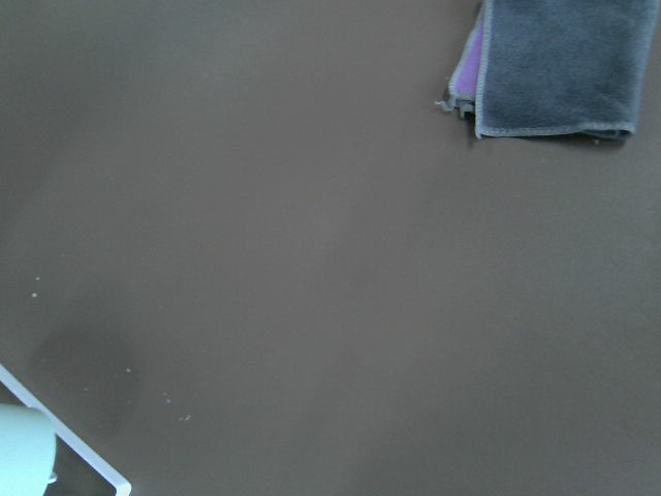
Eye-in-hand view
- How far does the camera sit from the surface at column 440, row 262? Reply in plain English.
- In camera coordinates, the surface at column 440, row 262 has a depth of 0.337 metres.
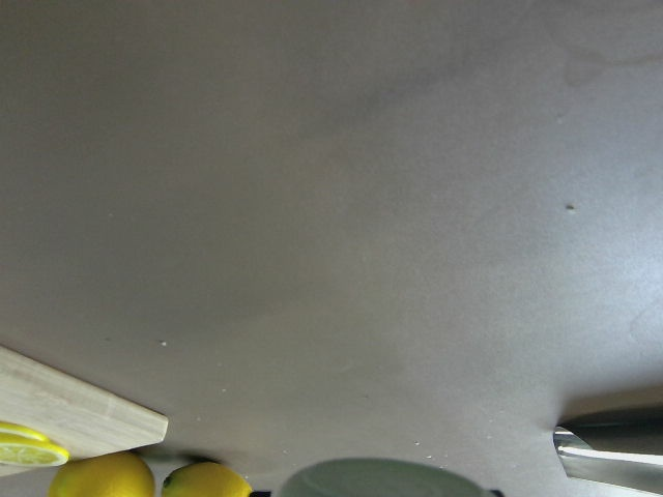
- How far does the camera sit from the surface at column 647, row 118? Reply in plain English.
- In camera coordinates, the surface at column 647, row 118 has a depth of 0.142 metres.
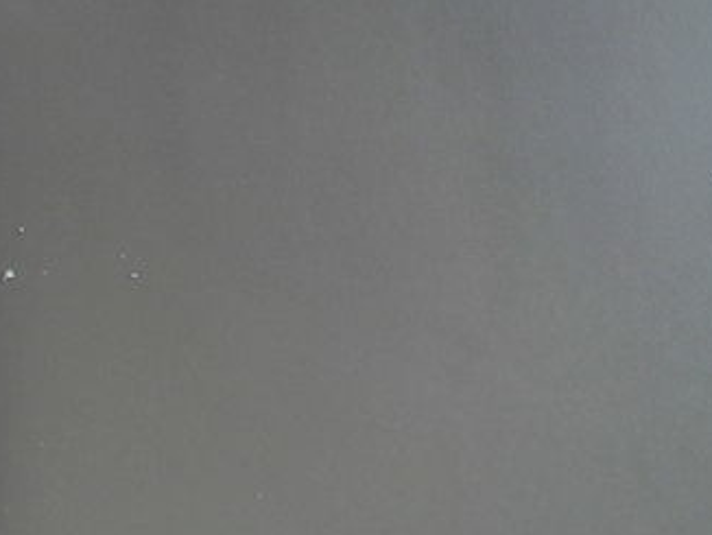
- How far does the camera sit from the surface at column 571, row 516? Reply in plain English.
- In camera coordinates, the surface at column 571, row 516 has a depth of 0.326 metres.
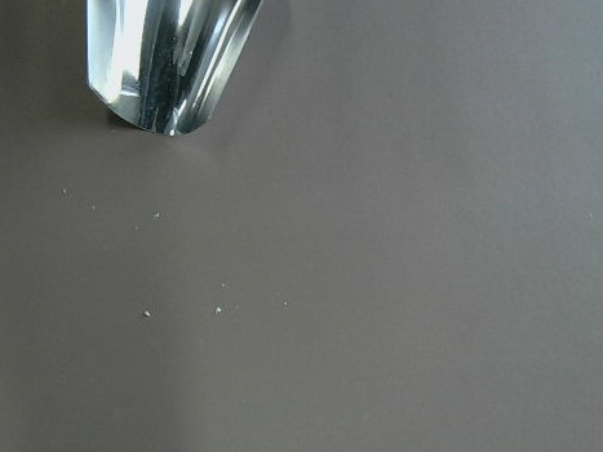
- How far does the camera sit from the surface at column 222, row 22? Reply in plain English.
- In camera coordinates, the surface at column 222, row 22 has a depth of 0.315 metres.
